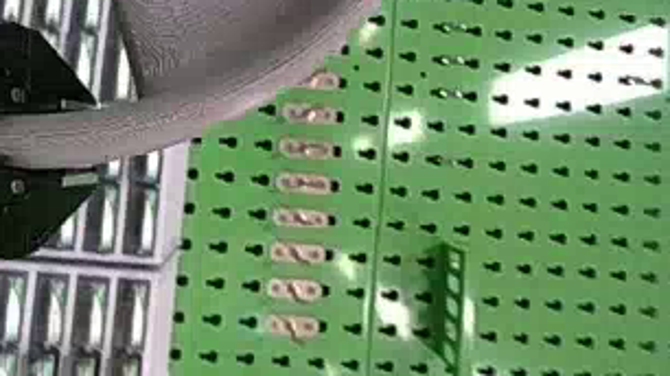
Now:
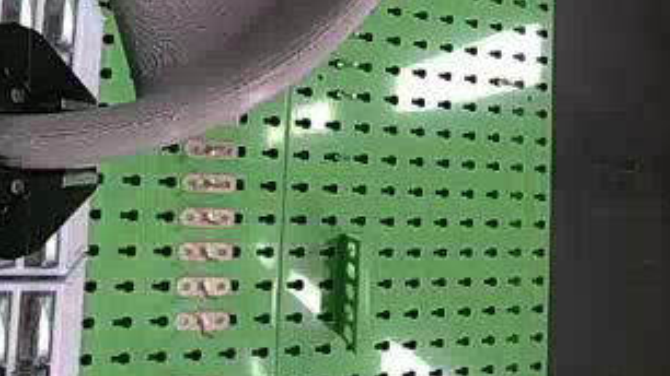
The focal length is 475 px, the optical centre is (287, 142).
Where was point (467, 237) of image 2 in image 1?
[589, 256]
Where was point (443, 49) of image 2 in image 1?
[562, 44]
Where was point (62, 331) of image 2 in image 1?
[154, 323]
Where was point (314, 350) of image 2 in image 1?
[409, 369]
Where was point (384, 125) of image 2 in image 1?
[492, 127]
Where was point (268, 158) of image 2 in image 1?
[365, 159]
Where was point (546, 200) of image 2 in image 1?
out of view
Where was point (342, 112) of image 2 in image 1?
[446, 112]
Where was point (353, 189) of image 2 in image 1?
[456, 195]
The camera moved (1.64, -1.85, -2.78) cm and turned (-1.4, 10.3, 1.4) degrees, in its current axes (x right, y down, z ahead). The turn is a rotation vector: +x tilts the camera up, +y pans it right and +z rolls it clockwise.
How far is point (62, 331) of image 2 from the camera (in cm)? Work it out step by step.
In image 1: (154, 323)
Lens distortion: small
Without the rotation = (154, 323) rotated by (1.4, -10.3, -1.4) degrees = (62, 326)
Disparity in y = 326 - 331 = -5 px, too small to triangulate
Depth ≈ 50.5 cm
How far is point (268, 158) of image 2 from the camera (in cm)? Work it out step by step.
In image 1: (365, 159)
Lens distortion: small
Without the rotation = (365, 159) rotated by (1.4, -10.3, -1.4) degrees = (279, 146)
Disparity in y = 146 - 158 = -12 px
Pixels from centre = 146 - 142 = 4 px
Depth = (focal length × move down - pixels from centre × move ahead) / disparity = (475 × (-1.85) - 4 × (-2.78)) / (-12) = (-878.75 - (-11.12)) / (-12) = -867.63 / (-12) = 72.3 cm
